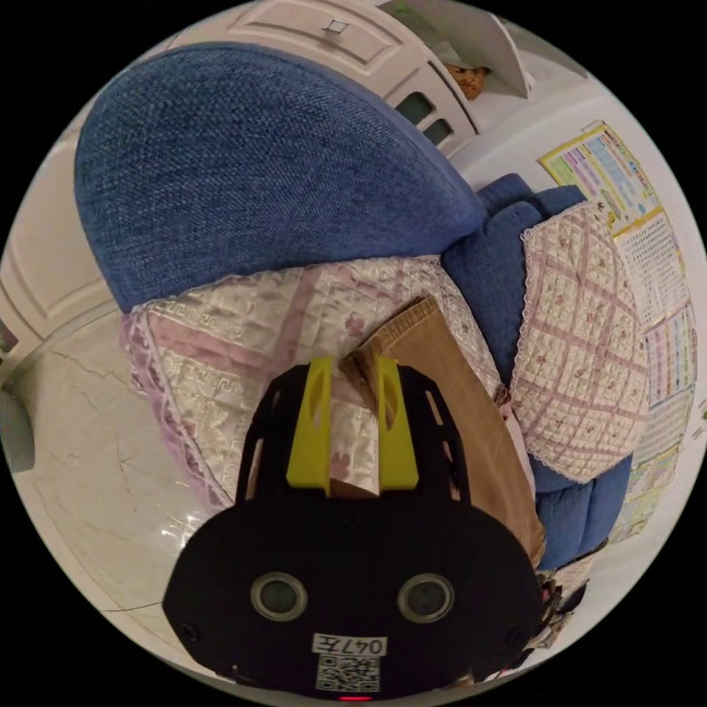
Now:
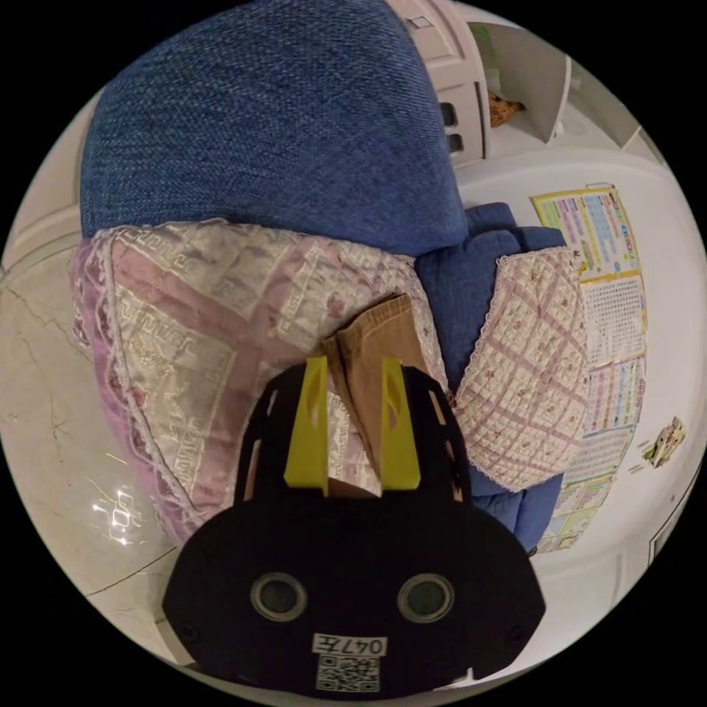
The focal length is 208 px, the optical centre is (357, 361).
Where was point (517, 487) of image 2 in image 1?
[586, 477]
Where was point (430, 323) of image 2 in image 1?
[469, 318]
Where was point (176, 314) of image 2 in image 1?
[210, 361]
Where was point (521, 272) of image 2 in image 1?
[549, 241]
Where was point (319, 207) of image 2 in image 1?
[315, 240]
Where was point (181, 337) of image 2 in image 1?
[217, 379]
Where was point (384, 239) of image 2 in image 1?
[396, 247]
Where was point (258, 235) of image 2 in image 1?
[266, 281]
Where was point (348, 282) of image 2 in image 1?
[366, 299]
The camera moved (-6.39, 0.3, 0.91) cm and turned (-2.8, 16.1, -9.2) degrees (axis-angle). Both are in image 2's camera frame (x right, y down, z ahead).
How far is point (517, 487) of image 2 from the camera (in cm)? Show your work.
Match in image 1: (586, 477)
Lens distortion: too large to triangulate
Depth ≈ 98.7 cm
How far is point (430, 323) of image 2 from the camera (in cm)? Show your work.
Match in image 1: (469, 318)
Lens distortion: too large to triangulate
Depth ≈ 89.8 cm
